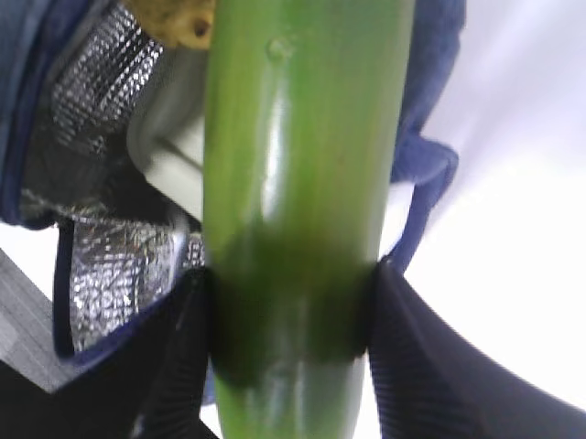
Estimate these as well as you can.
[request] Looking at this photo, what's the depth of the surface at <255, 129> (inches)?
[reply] around 3.8 in
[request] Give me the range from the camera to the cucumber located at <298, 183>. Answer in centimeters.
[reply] around 9.6 cm
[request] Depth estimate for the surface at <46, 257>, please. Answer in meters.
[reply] around 0.382 m
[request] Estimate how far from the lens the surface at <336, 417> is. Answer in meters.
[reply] around 0.116 m
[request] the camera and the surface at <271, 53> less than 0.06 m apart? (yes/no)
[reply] no
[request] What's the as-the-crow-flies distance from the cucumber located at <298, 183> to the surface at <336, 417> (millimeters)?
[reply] around 63 mm
